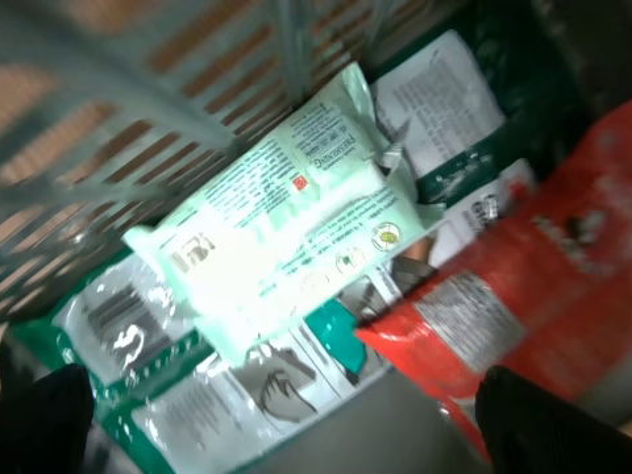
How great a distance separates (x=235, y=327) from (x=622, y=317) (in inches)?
7.05

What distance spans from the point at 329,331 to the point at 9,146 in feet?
0.57

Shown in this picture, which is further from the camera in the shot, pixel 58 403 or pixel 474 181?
pixel 474 181

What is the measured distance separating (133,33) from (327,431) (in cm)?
22.9

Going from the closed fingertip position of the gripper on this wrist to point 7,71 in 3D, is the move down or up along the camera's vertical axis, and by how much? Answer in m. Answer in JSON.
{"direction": "up", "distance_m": 0.054}

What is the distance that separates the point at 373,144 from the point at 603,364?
15.3cm

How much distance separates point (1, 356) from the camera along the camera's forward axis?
206 millimetres

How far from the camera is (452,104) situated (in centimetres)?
20.2

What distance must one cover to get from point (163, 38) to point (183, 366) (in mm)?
186

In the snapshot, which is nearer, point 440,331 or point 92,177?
point 92,177

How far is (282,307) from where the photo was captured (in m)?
0.20

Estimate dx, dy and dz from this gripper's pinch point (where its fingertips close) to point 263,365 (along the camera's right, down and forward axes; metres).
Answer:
(-0.018, 0.032, 0.124)

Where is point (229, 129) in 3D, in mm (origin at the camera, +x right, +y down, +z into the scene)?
(-32, -39, 155)

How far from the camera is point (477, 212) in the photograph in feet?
0.70

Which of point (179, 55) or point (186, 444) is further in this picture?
point (186, 444)

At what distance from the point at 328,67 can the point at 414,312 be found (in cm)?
11.4

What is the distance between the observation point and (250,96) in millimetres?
134

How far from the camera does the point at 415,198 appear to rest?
0.667 feet

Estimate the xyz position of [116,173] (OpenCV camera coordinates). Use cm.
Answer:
(-5.7, -1.8, 11.7)

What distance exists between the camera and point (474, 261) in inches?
7.87

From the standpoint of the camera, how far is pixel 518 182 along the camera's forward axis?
21.2 cm

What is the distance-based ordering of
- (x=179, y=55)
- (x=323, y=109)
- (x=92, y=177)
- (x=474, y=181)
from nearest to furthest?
(x=179, y=55) → (x=92, y=177) → (x=323, y=109) → (x=474, y=181)

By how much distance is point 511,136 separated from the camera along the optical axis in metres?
0.21

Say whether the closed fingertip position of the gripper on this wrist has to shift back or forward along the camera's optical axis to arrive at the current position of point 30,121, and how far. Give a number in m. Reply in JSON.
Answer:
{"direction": "back", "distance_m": 0.032}

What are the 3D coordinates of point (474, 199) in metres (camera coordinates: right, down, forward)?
(0.076, -0.018, 0.212)

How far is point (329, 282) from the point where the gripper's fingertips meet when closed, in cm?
10.4

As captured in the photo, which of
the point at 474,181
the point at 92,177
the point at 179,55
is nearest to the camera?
the point at 179,55
